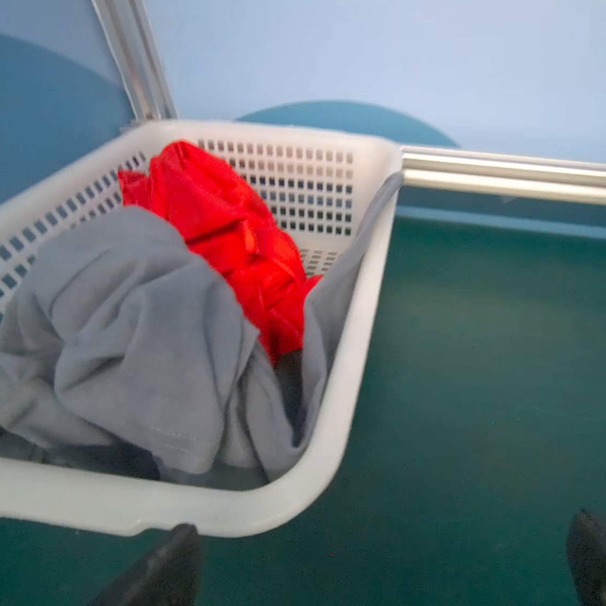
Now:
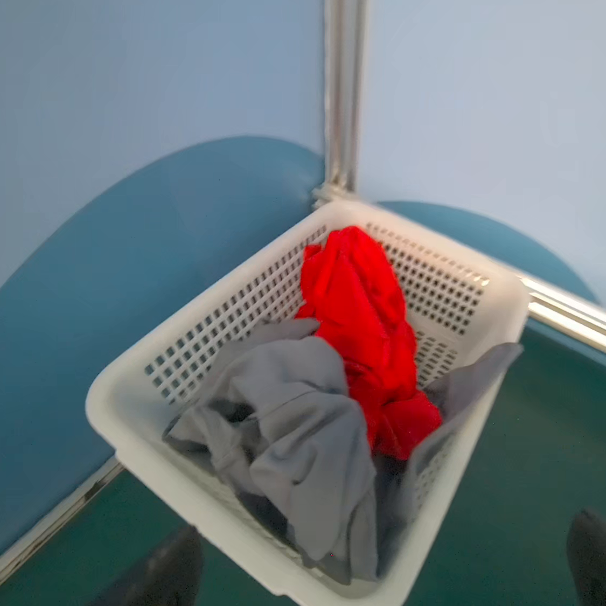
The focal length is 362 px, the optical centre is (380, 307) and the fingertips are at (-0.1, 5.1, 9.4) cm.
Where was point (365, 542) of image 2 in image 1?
[269, 416]
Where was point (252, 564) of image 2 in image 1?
[81, 513]
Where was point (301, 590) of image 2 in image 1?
[173, 507]
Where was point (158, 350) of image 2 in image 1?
out of view
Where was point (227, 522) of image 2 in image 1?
[39, 482]
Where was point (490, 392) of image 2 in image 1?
[382, 228]
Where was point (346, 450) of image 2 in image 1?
[196, 299]
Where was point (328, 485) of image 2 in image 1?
[178, 344]
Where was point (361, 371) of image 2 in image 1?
[228, 270]
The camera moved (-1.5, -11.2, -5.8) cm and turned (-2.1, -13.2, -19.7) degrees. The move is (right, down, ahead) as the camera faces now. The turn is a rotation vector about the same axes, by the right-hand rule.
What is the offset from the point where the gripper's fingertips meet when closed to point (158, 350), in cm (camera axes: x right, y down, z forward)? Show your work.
Same point in image 1: out of view, so can't triangulate
Depth by eye ≈ 29.0 cm
Right of the camera ≈ -17.8 cm
Down from the camera ≈ 3.2 cm
Offset = (right, down, depth) - fingertips = (-17.8, 3.2, 29.0) - (-0.1, 5.1, 9.4) = (-17.7, -1.9, 19.6) cm
Is that point where the fingertips would close? no
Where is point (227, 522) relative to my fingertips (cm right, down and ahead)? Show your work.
Same point in image 1: (39, 482)
Lens distortion: small
Without the rotation = (39, 482) rotated by (2.1, 13.2, 19.7) degrees = (144, 349)
Parallax in y = 349 - 522 = -173 px
Pixels from centre = 349 - 307 = 42 px
Depth = (focal length · move down - pixels from centre · move ahead) / parallax = (362 · (-11.2) - 42 · (-5.8)) / (-173) = (-4054.4 - (-243.6)) / (-173) = -3810.8 / (-173) = 22.0 cm
Right of the camera ≈ -9.3 cm
Down from the camera ≈ 12.2 cm
Offset = (right, down, depth) - fingertips = (-9.3, 12.2, 22.0) - (-0.1, 5.1, 9.4) = (-9.2, 7.1, 12.6) cm
Is that point where the fingertips would close? no
